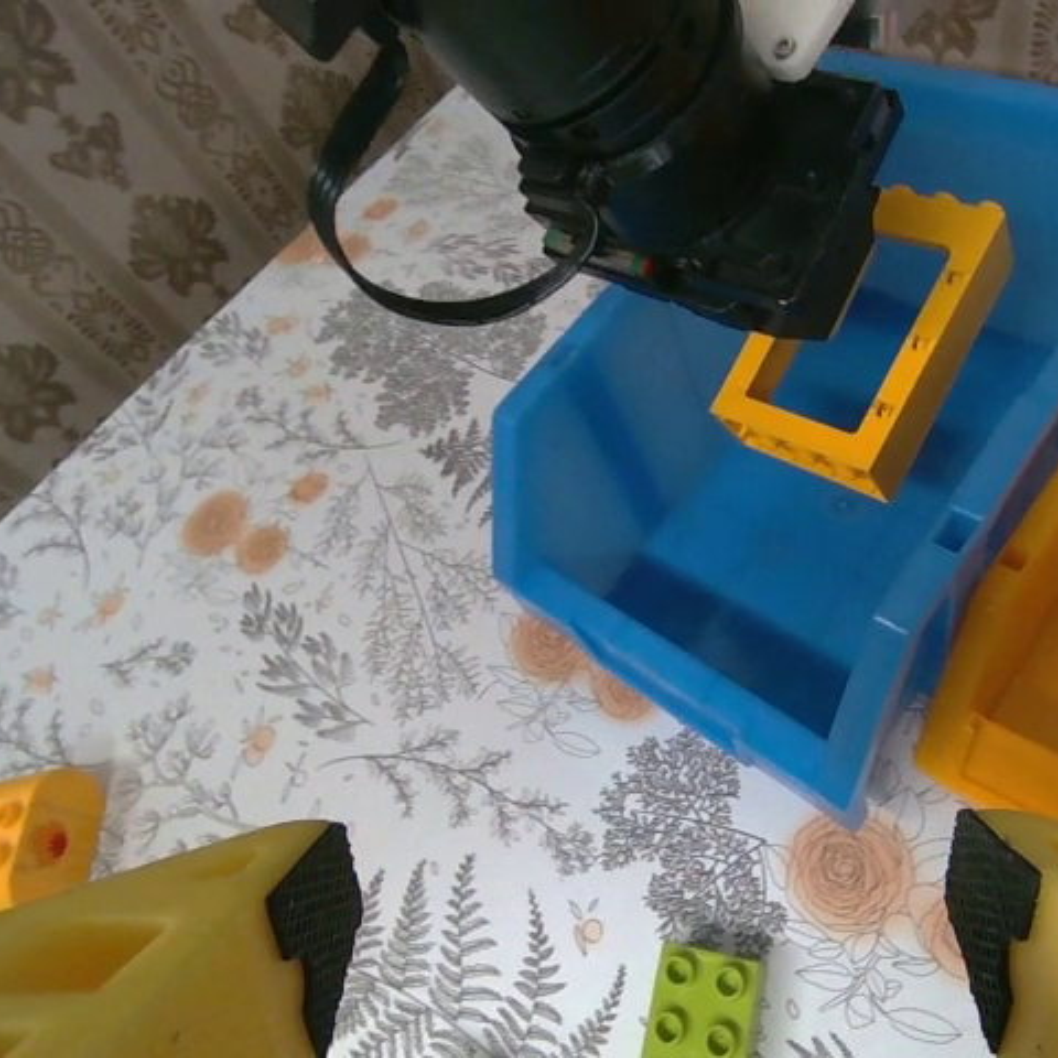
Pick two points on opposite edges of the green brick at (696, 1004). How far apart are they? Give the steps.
Real size ~ 3.4 cm
Opposite edges: (651, 998), (760, 1014)
Apparent size = sqrt((760 - 651)**2 + (1014 - 998)**2) = 110 px
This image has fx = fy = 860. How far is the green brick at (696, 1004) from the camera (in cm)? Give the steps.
Depth = focal length * real size / apparent size = 860 * 3.4 / 110 = 26.6 cm
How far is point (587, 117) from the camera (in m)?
0.18
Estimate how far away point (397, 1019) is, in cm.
30.2
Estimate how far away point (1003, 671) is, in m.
0.28
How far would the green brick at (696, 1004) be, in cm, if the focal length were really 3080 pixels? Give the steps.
Depth = focal length * real size / apparent size = 3080 * 3.4 / 110 = 95.2 cm
